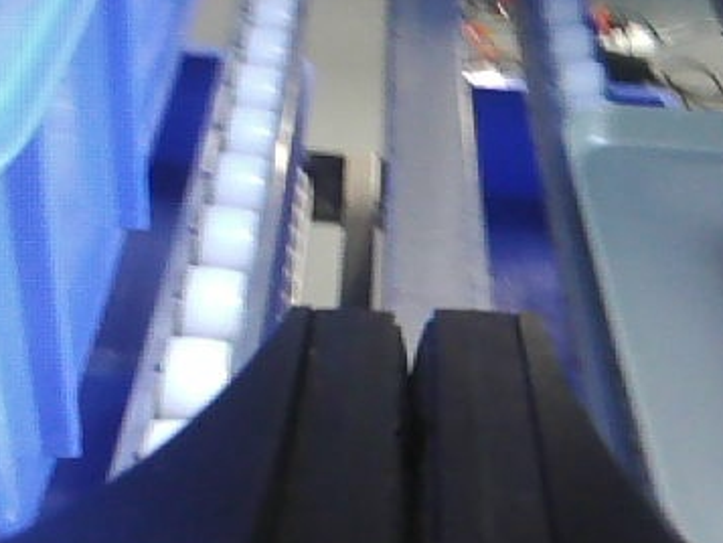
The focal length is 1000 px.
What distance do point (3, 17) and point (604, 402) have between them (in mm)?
235

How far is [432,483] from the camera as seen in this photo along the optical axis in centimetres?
8.7

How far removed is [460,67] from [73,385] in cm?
24.0

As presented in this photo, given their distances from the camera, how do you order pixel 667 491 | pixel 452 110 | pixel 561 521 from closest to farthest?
1. pixel 561 521
2. pixel 667 491
3. pixel 452 110

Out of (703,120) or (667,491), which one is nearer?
(667,491)

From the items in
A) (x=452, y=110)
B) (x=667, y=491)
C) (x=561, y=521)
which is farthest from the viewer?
(x=452, y=110)

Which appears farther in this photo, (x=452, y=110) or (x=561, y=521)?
(x=452, y=110)

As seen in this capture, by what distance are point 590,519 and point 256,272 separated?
32.1 centimetres

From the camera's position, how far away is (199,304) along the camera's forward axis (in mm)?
375

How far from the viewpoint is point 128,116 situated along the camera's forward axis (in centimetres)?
38.3

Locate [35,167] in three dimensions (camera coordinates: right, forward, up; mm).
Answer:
(-82, 253, 26)

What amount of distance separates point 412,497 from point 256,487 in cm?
1.6

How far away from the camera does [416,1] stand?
0.521 m

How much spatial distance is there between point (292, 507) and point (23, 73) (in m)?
0.148

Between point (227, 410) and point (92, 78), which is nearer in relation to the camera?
point (227, 410)

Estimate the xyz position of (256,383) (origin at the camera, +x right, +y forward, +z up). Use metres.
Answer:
(-0.010, 0.098, -0.011)

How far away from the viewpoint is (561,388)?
0.333ft

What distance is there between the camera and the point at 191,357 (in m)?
0.352

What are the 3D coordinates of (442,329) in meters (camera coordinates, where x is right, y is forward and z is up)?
(0.009, 0.108, -0.006)

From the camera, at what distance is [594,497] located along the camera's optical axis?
0.084 m

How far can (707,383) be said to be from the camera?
0.357 meters

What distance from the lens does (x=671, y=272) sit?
0.399 meters

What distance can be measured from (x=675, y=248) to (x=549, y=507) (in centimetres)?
34.8
